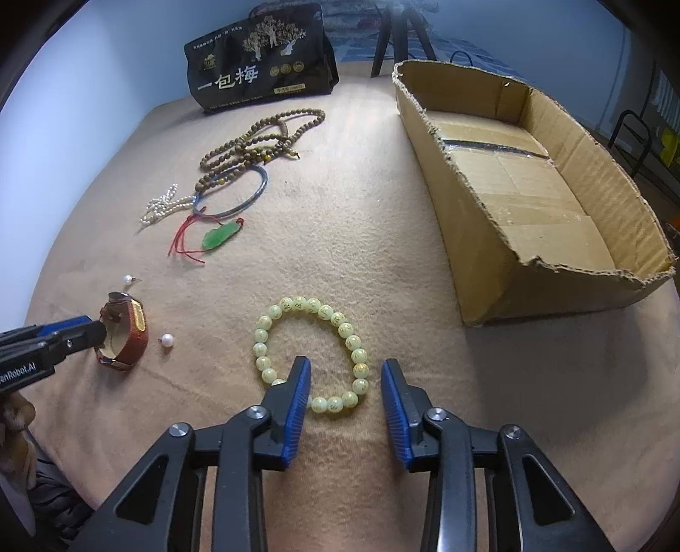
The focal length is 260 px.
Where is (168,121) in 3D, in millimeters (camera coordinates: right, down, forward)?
(-365, -364, 364)

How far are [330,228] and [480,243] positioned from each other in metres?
0.102

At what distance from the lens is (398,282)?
0.473 feet

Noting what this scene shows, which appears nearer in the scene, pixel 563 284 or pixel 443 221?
pixel 563 284

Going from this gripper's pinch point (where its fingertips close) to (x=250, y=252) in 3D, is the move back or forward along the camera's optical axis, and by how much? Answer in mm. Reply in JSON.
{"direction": "forward", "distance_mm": 36}

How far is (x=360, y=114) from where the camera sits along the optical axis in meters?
0.245

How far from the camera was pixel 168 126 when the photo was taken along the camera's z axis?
34.6 centimetres

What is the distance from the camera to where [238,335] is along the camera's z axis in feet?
0.462

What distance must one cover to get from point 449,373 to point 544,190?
0.593 feet

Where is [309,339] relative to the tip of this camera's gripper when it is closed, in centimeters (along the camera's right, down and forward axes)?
(-1.9, -1.3, 0.6)

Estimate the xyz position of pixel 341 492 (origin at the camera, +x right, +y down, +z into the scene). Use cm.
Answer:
(0.0, 9.5, 9.9)

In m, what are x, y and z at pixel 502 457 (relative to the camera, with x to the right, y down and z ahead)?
(0.048, 0.049, 0.056)

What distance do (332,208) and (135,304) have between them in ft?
0.532

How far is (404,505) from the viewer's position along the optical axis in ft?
0.303

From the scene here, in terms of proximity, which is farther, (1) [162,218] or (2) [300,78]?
(2) [300,78]

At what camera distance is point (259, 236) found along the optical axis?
17.1 cm

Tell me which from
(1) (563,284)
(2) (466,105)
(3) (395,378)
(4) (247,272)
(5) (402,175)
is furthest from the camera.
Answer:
(2) (466,105)

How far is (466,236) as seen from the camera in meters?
0.101

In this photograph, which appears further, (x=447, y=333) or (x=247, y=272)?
(x=247, y=272)

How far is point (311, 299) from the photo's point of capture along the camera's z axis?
14.1 centimetres

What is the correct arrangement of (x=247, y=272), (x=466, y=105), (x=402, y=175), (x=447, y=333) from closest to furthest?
(x=447, y=333) < (x=247, y=272) < (x=402, y=175) < (x=466, y=105)

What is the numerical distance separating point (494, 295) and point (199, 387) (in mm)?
157

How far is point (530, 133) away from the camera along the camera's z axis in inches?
7.93

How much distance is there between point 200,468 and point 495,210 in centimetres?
21.2

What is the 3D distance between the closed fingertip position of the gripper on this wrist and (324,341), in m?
0.017

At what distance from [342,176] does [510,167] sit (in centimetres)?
15.0

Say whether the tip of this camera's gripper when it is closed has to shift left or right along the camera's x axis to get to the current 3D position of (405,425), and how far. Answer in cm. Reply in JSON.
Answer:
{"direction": "right", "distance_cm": 1.9}
